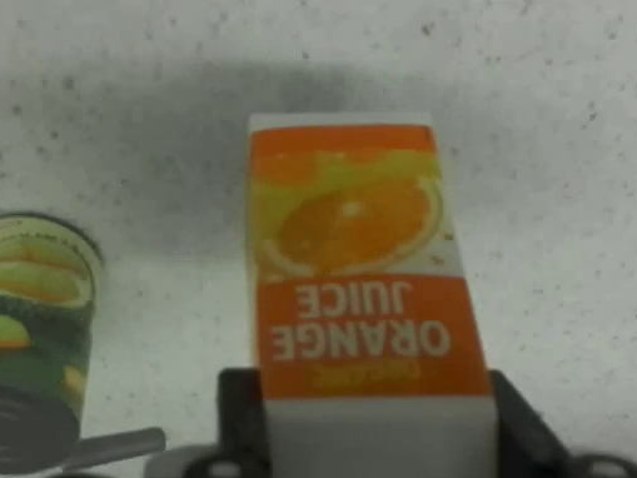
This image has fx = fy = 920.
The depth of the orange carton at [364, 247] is 17 centimeters.
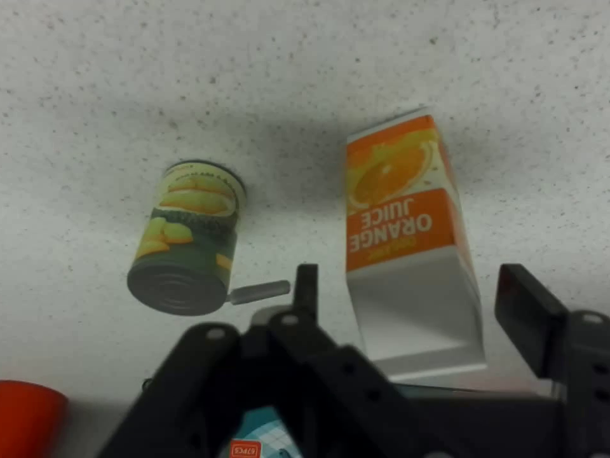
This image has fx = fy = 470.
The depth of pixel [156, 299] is 21 centimeters.
